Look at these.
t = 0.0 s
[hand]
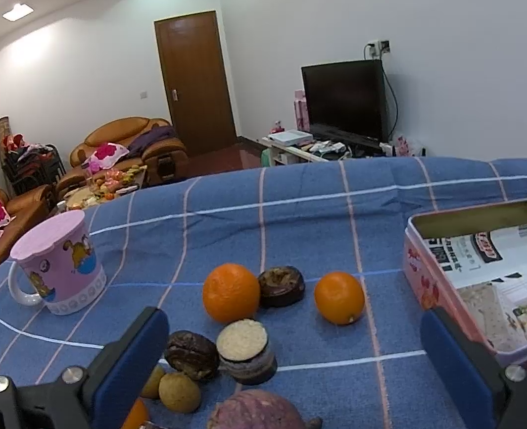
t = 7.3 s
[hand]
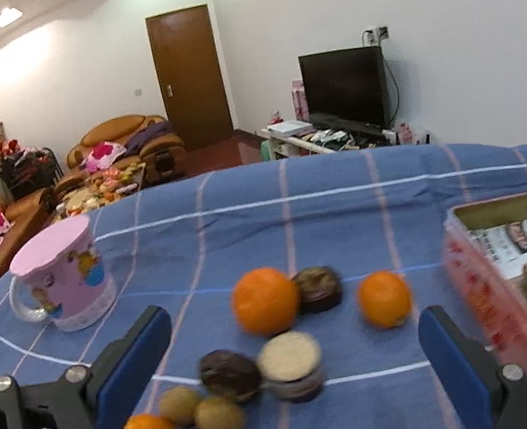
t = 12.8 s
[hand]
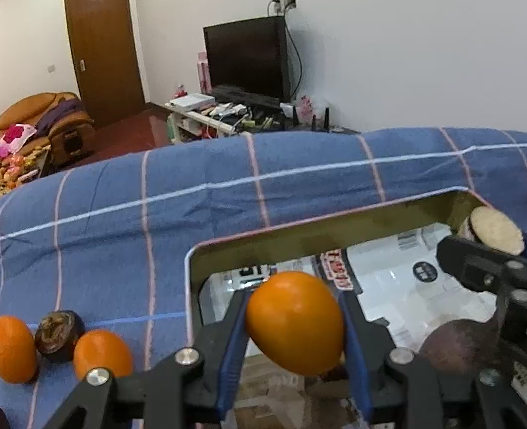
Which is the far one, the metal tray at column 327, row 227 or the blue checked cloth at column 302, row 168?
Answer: The blue checked cloth
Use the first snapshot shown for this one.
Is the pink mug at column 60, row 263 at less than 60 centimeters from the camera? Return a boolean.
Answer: True
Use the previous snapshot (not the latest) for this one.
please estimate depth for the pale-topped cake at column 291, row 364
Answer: Approximately 14.8 centimeters
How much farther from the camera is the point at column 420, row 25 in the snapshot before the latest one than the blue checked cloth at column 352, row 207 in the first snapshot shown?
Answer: 80.1 centimeters
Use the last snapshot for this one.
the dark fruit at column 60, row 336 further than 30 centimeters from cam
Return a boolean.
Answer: False
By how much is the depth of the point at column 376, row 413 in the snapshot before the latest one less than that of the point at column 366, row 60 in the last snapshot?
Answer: 96.8 centimeters
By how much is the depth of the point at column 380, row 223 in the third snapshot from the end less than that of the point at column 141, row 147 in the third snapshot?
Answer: 250.2 centimeters
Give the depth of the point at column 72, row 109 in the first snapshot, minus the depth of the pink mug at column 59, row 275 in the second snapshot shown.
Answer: 317.4 centimeters
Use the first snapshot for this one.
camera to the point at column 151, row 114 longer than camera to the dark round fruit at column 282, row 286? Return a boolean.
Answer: True
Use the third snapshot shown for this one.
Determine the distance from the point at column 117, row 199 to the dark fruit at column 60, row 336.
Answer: Approximately 11.4 centimeters
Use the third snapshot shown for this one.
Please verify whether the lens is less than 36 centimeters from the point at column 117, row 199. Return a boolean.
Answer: True
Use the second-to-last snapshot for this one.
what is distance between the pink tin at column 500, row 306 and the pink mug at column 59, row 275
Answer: Approximately 33.4 centimeters
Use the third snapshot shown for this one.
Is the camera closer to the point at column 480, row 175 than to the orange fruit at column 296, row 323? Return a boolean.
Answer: False
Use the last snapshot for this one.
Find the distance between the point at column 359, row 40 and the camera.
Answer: Approximately 108.2 centimeters
